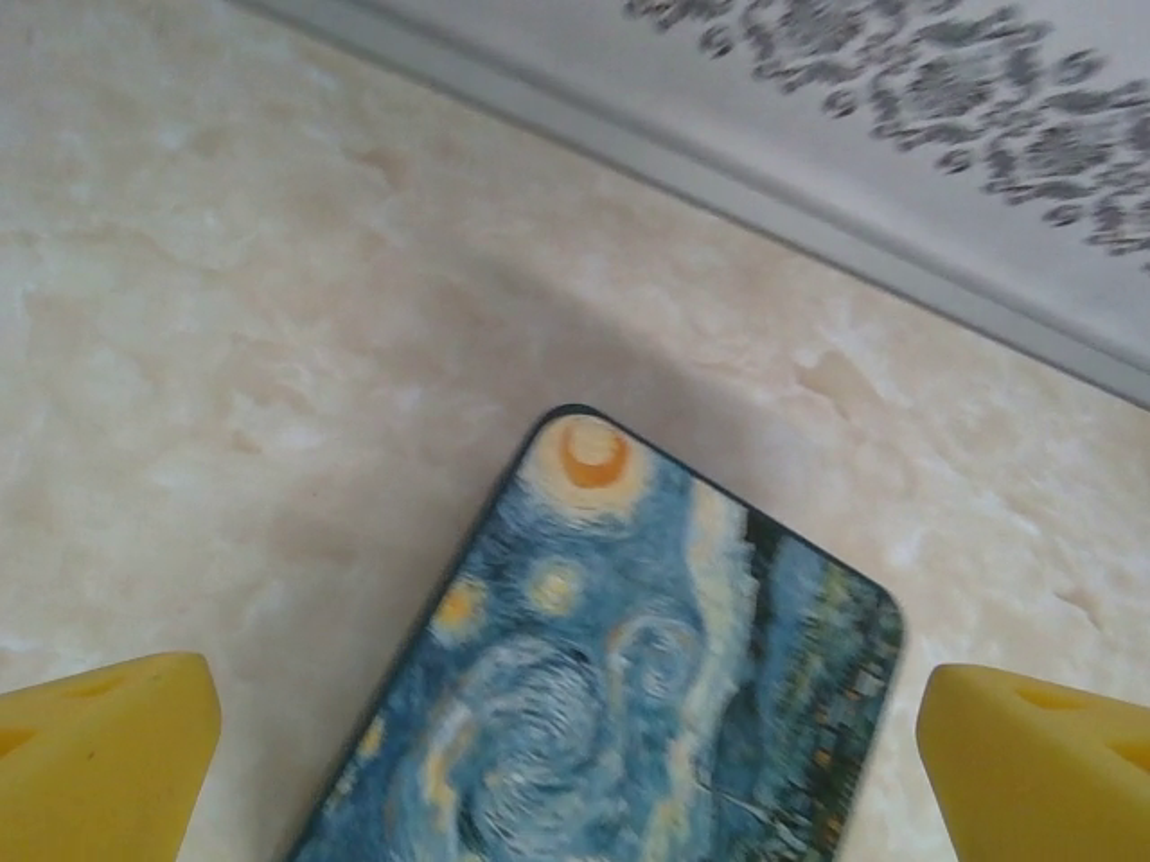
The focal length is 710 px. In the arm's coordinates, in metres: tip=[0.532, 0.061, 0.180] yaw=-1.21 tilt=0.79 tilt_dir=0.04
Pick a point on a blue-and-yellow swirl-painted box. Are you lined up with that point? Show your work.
Blue-and-yellow swirl-painted box: pixel (640, 674)
Where the gripper would land, going straight down: (460, 670)
Offset right in the picture ≈ 0.047 m
Offset up in the picture ≈ -0.001 m
Picture right, in the arm's axes = (cos(yaw), sin(yaw)) = (cos(-1.21), sin(-1.21)) = (0.353, -0.936)
Picture up, in the arm's axes = (-sin(yaw), cos(yaw)) = (0.936, 0.353)
Move = offset right · picture right + offset up · picture up = 0.047 · (0.353, -0.936) + (-0.001) · (0.936, 0.353) = (0.016, -0.044) m
Target = tip + move = (0.532, 0.061) + (0.016, -0.044) = (0.548, 0.017) m
Length of the move = √(0.016² + (-0.044)²) = 0.047 m
Lined up (within 0.02 m)? 0.047 ≥ 0.02, so no
